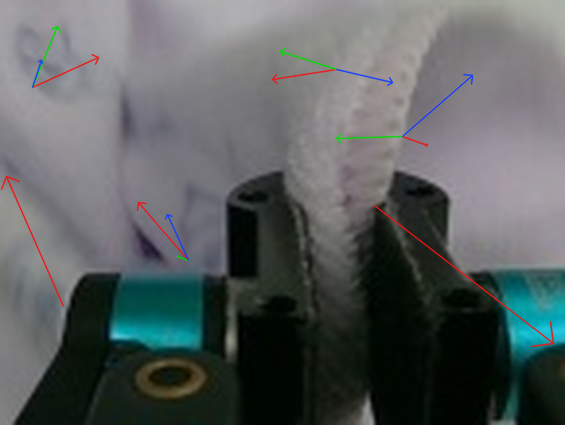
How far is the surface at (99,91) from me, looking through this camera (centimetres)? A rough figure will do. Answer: 19 cm
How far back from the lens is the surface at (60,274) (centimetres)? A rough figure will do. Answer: 18 cm
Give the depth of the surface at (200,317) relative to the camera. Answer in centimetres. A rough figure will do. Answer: 8 cm
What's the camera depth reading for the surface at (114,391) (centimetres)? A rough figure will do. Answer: 7 cm
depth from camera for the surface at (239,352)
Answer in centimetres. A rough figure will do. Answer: 8 cm
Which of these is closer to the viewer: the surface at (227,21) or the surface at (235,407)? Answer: The surface at (235,407)
